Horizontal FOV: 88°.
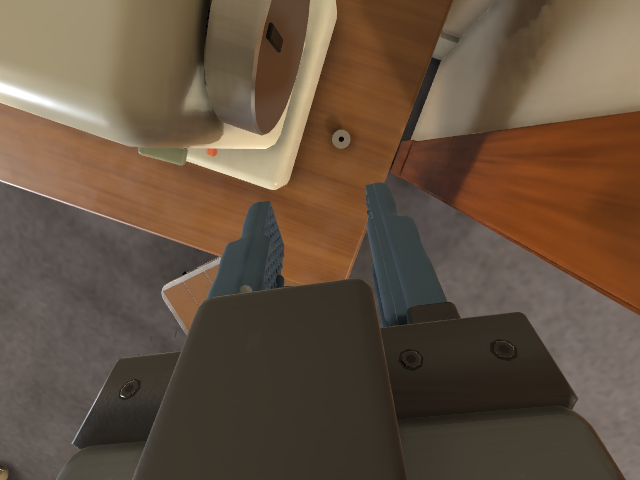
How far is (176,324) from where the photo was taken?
135.9 cm

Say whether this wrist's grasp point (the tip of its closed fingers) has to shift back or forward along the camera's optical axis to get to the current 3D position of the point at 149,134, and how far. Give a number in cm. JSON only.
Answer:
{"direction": "back", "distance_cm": 3.0}

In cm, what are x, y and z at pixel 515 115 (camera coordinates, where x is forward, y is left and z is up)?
(39.0, -23.2, 14.8)

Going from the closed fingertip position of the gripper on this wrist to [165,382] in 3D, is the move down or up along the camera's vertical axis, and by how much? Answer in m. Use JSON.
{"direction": "down", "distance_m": 0.042}

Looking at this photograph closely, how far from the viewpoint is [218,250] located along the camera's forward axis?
1.446 ft

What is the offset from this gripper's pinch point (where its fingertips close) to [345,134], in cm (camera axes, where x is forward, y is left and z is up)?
(21.7, -2.8, 10.9)

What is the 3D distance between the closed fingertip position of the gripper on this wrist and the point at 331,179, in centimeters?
25.2

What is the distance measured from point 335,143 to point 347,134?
0.055ft

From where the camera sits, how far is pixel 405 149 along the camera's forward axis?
956 mm

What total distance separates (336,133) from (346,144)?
1.7 cm

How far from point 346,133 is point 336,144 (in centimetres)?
1.6

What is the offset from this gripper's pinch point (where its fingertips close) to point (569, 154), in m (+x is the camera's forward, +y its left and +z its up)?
(0.080, -0.179, 0.051)

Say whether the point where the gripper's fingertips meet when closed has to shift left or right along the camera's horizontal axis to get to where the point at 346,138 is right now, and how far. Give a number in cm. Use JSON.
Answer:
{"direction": "right", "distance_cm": 2.9}

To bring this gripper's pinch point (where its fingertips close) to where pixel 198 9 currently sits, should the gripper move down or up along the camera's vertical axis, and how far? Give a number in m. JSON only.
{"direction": "up", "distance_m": 0.074}

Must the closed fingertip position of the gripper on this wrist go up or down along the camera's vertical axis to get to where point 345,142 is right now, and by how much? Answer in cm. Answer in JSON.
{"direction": "up", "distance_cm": 10.1}

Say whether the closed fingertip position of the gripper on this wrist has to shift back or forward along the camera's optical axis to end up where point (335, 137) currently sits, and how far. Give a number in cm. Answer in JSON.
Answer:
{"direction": "forward", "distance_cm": 21.9}

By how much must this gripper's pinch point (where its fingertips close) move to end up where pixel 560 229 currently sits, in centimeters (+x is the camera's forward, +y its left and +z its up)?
(6.3, -16.1, -0.4)

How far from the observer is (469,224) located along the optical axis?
1.138 meters

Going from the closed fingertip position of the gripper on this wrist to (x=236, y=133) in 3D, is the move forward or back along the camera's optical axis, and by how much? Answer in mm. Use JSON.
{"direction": "forward", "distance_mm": 47}

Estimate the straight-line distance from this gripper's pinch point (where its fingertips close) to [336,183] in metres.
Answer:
0.252
